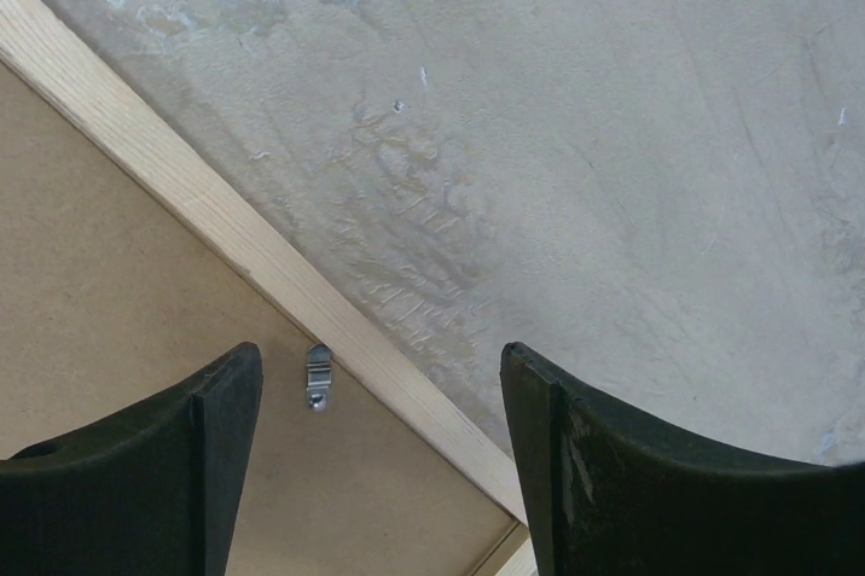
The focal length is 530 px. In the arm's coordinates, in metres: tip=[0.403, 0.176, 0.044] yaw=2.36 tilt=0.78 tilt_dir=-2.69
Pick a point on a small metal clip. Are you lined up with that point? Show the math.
Small metal clip: pixel (318, 377)
Spot straight below the gripper: (354, 329)
Offset right in the picture ~ -0.014 m
Offset up in the picture ~ -0.014 m
Picture right, in the arm's axes = (cos(yaw), sin(yaw)) = (cos(2.36), sin(2.36)) = (-0.710, 0.704)
Picture up, in the arm's axes = (-sin(yaw), cos(yaw)) = (-0.704, -0.710)
Move = offset right * picture right + offset up * picture up = -0.014 * (-0.710, 0.704) + (-0.014) * (-0.704, -0.710) = (0.020, 0.000) m
New position = tip + move = (0.403, 0.176) + (0.020, 0.000) = (0.423, 0.176) m
Distance to move = sqrt(0.020**2 + 0.000**2) = 0.02000 m
Lined up (within 0.02 m)? 0.02000 >= 0.02, so no
